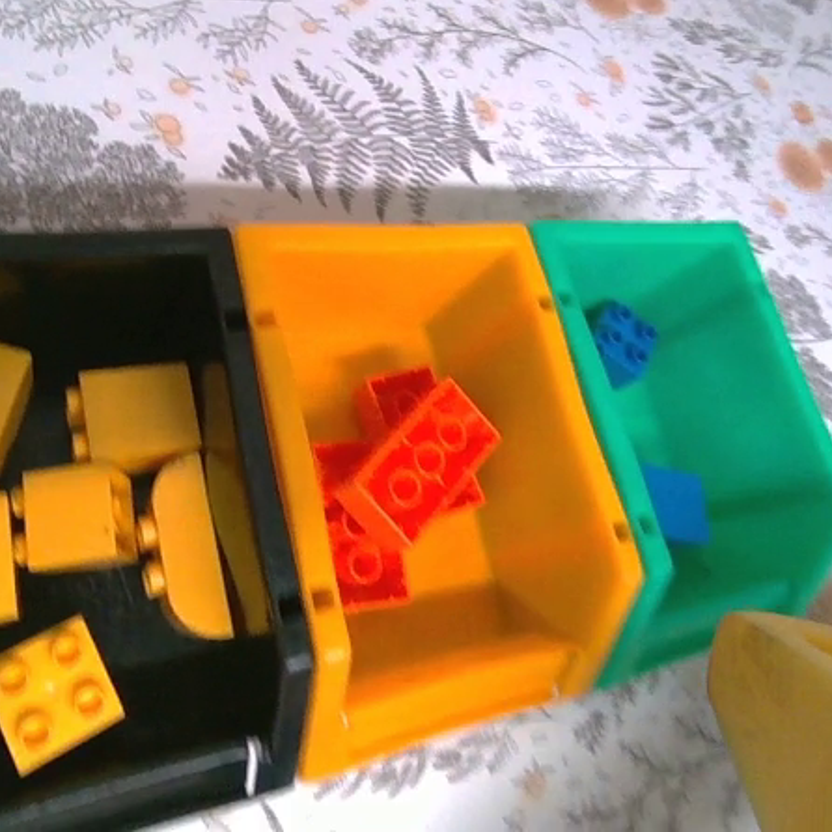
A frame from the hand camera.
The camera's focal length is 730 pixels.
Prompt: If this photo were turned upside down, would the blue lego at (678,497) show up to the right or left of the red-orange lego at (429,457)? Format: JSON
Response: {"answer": "left"}

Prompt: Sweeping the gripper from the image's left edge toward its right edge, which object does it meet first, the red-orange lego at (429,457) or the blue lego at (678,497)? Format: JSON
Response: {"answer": "the red-orange lego"}

